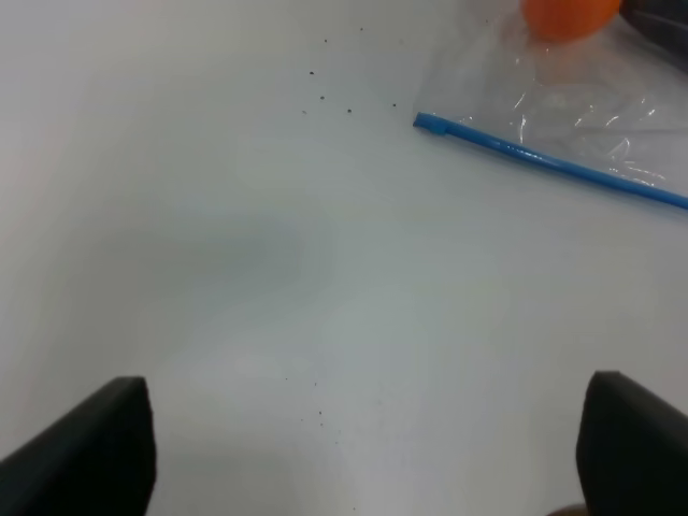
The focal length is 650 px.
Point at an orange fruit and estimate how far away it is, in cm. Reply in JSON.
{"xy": [555, 20], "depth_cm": 53.1}
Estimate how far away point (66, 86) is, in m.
0.514
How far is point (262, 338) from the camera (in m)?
0.398
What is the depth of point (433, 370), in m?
0.383
